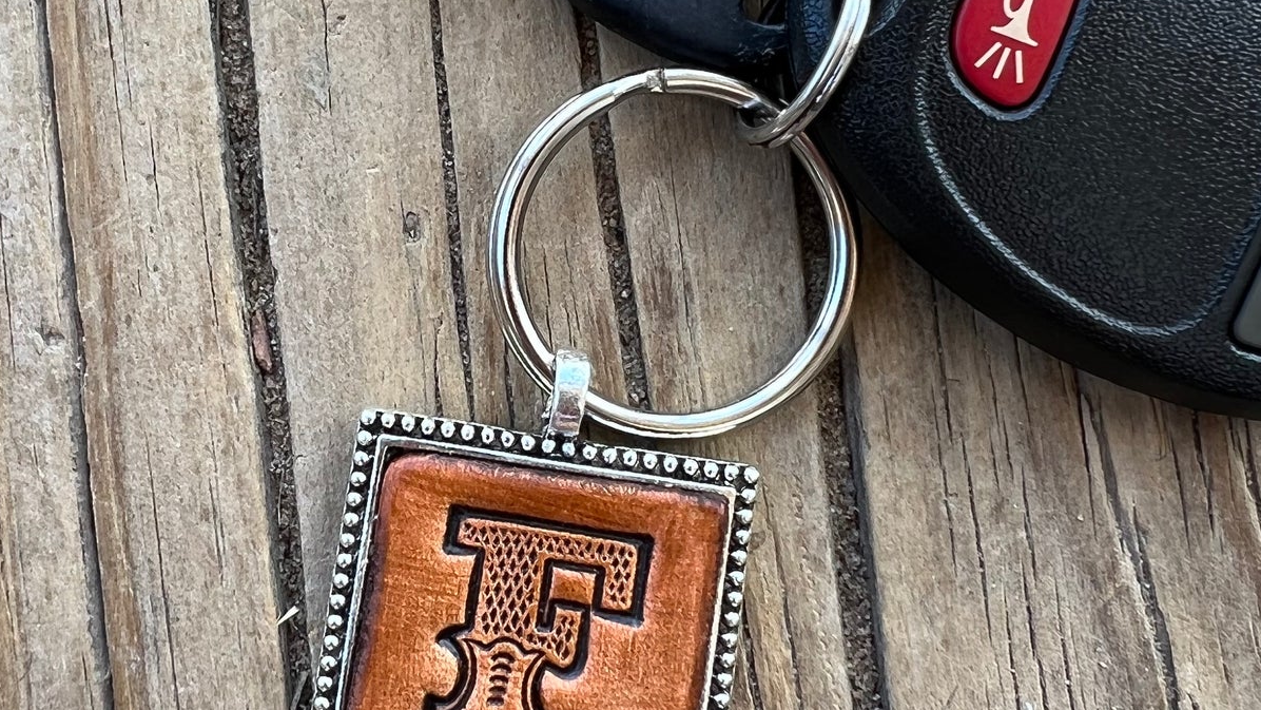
the silver split ring at <526, 189> depth (from camera): 6.3 inches
the keychain pendant at <528, 640> depth: 6.1 inches
the square silver frame at <353, 589> camera depth: 6.1 inches
depth reading for pixel <645, 632>: 6.2 inches
sensor-to-pixel <59, 513> distance: 6.4 inches
